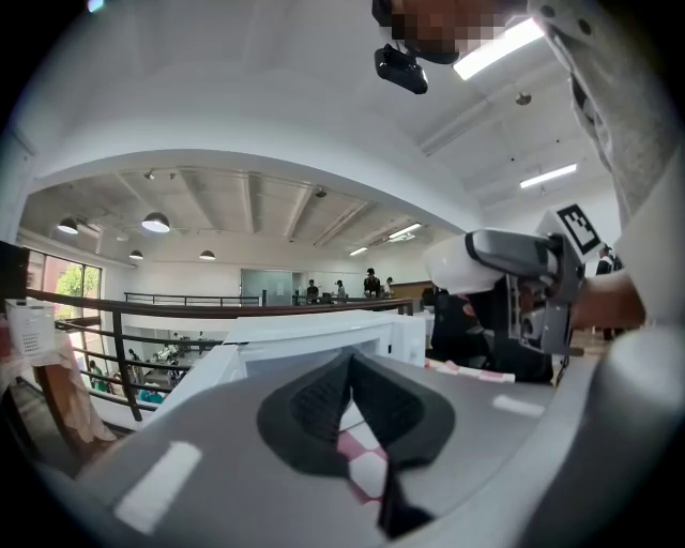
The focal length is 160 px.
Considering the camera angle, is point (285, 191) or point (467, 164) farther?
point (285, 191)

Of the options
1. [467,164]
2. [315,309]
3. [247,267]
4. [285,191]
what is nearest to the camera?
[315,309]

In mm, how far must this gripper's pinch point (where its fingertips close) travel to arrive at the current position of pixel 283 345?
202

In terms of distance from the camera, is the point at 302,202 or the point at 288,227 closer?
the point at 302,202

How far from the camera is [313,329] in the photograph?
310 millimetres

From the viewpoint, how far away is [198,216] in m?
4.109

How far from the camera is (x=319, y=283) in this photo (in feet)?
20.263

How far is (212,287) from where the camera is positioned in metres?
4.971

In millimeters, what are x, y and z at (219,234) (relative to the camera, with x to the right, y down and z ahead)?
(-4740, -1459, 5119)

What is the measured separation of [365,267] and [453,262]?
6.465m

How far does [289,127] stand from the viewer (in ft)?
4.266

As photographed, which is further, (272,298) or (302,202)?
(272,298)

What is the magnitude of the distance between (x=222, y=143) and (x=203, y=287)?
19.262ft

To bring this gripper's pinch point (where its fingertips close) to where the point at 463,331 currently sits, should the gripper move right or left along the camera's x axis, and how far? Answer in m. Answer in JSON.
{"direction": "right", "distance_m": 1.098}

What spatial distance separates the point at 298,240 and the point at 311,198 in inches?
96.00

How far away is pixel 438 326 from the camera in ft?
4.931

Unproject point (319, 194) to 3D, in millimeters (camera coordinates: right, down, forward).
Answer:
(-496, -1519, 2886)

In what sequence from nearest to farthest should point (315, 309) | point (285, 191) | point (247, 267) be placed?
1. point (315, 309)
2. point (285, 191)
3. point (247, 267)

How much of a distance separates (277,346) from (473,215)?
4.760 metres

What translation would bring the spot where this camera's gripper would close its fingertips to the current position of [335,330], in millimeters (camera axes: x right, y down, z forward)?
(-28, 63, 208)

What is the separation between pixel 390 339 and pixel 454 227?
10.489 feet

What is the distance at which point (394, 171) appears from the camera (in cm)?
195.8

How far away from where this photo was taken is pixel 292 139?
1.303 meters

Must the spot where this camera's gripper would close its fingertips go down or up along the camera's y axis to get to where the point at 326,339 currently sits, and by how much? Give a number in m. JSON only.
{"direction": "down", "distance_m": 0.078}

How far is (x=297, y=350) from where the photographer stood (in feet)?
0.890

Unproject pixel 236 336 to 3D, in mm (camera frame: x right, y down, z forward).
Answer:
(-191, 111, 240)

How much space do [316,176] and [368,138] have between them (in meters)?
1.120
